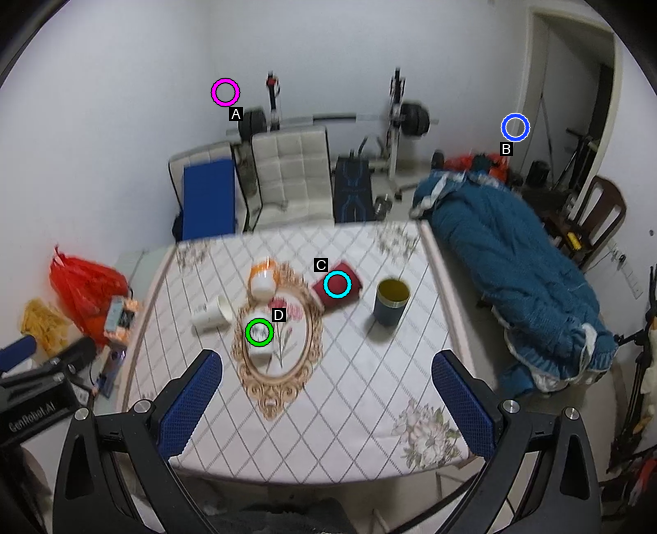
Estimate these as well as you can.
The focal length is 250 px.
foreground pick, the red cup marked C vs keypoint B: the red cup marked C
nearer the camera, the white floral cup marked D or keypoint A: the white floral cup marked D
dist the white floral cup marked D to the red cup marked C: 20.9 cm
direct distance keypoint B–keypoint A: 307.3 cm
